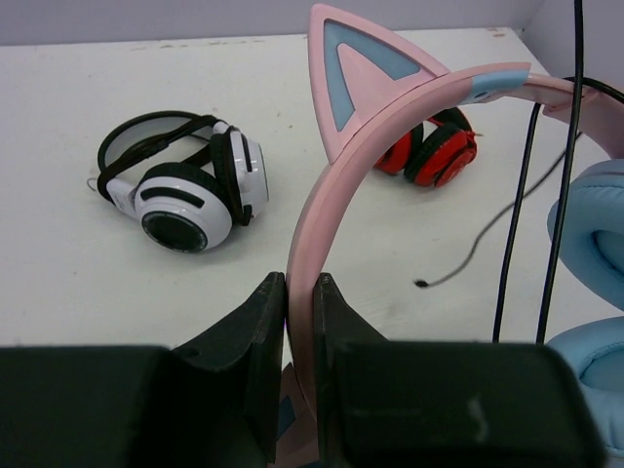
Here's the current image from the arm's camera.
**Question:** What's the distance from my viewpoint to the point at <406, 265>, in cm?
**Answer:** 46.0cm.

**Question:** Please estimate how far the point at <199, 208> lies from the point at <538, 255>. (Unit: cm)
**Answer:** 43.3cm.

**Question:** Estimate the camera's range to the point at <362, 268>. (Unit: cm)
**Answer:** 44.8cm.

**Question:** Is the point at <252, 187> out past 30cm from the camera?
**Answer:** Yes.

